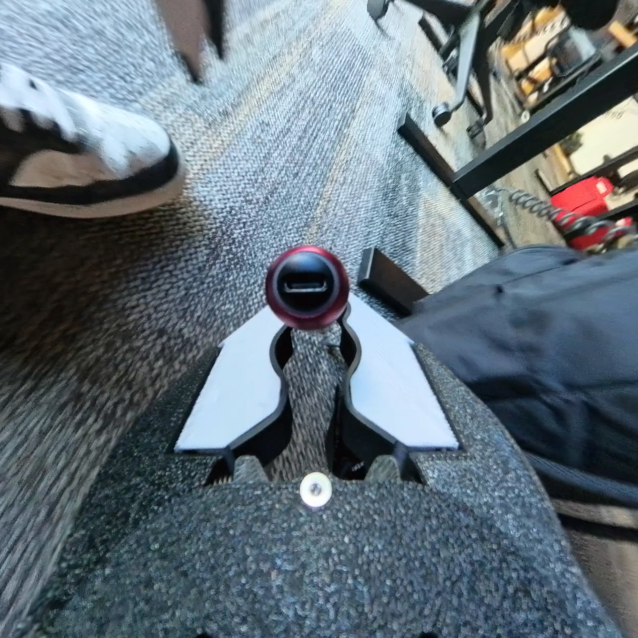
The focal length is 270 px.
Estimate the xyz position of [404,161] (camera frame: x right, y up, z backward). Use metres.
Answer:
(0.225, 0.416, -0.706)

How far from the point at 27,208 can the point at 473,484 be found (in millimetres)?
325

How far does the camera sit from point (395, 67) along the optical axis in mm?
880

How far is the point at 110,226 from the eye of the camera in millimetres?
260

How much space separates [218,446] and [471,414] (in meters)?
0.064

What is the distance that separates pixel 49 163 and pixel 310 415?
324 mm

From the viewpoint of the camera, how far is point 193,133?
34.8 centimetres

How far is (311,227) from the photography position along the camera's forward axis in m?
0.426

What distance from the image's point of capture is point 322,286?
0.062m

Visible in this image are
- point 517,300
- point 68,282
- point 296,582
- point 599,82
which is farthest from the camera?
point 599,82

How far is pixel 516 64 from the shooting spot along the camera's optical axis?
3409mm

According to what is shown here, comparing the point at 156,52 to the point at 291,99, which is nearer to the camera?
the point at 156,52

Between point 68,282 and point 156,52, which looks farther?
point 156,52

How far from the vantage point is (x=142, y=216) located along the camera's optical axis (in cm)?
28.0

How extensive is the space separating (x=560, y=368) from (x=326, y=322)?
0.251 meters

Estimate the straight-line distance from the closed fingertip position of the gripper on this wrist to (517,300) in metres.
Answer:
0.235

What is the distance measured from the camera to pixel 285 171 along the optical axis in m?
0.428

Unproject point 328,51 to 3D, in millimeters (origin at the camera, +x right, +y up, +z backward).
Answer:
(22, 636, -637)

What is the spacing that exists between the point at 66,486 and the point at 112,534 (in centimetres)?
22.4

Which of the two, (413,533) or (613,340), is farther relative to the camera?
(613,340)

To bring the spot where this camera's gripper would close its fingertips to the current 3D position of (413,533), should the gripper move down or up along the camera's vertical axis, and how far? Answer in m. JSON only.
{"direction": "down", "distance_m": 0.052}

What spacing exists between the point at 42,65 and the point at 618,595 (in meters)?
1.270

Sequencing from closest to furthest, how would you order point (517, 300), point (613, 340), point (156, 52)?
1. point (613, 340)
2. point (517, 300)
3. point (156, 52)

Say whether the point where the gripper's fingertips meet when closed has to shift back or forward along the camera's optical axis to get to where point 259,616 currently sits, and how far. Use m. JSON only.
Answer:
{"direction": "back", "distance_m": 0.114}

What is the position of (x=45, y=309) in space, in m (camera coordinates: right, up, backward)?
(-0.222, 0.007, -0.217)

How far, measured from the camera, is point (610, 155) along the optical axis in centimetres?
297.5

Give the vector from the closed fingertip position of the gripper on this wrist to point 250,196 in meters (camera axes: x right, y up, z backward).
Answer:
(-0.095, 0.155, -0.220)
